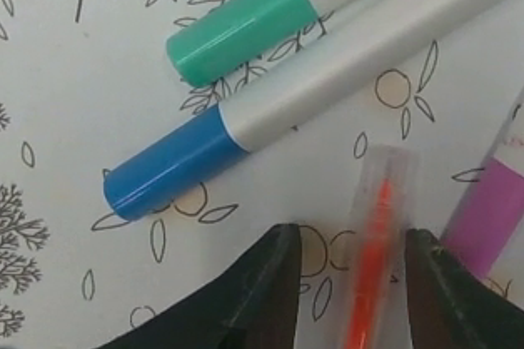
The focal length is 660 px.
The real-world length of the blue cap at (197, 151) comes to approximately 3 cm.
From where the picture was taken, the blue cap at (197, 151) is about 14 cm away.
